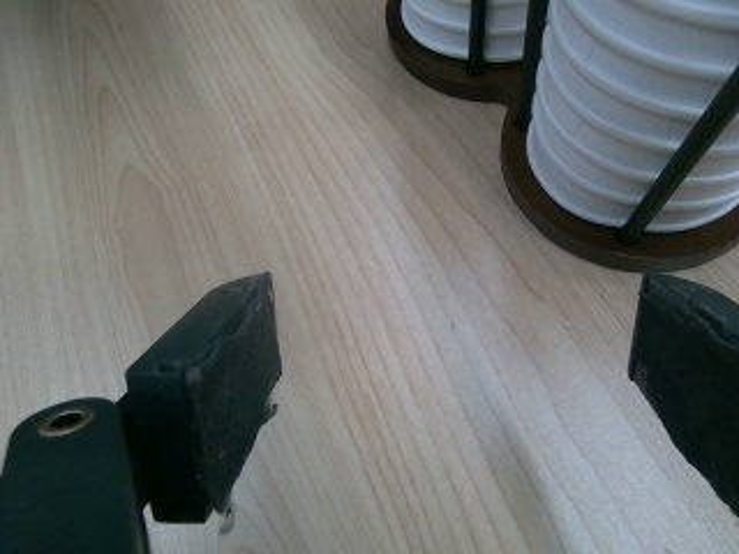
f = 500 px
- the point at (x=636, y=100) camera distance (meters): 0.128
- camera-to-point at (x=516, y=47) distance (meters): 0.210
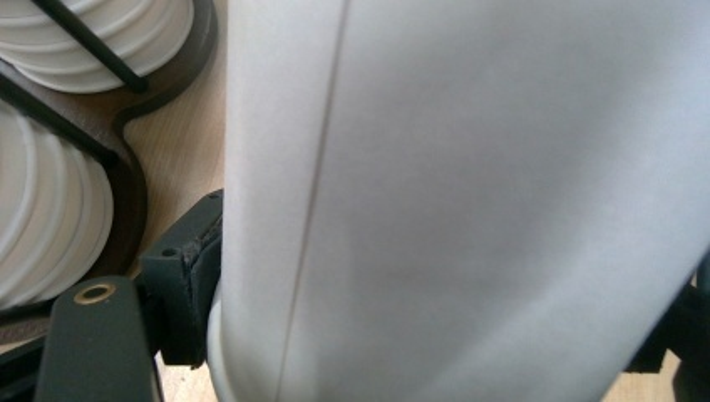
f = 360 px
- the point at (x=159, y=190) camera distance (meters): 0.171
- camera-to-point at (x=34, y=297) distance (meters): 0.132
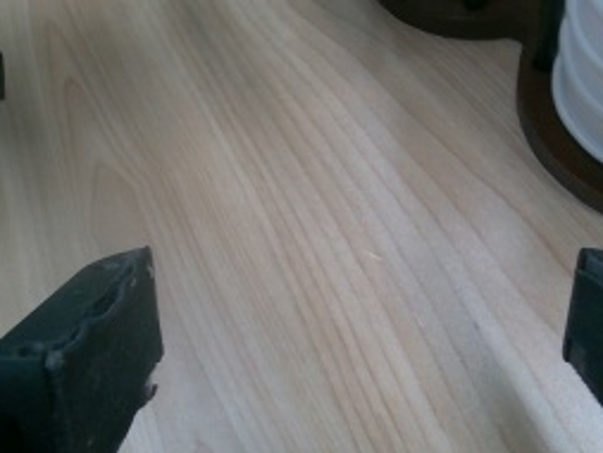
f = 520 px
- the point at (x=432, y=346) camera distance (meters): 0.156
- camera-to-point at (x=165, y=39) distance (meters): 0.250
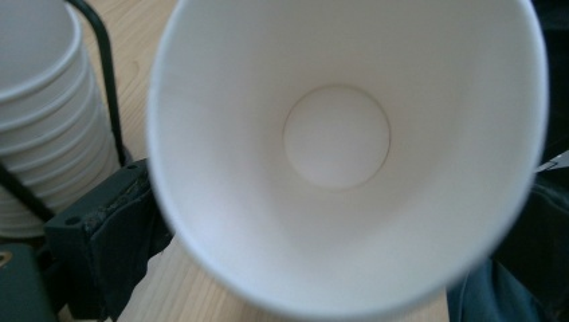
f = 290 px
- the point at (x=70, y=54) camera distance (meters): 0.128
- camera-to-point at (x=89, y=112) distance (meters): 0.153
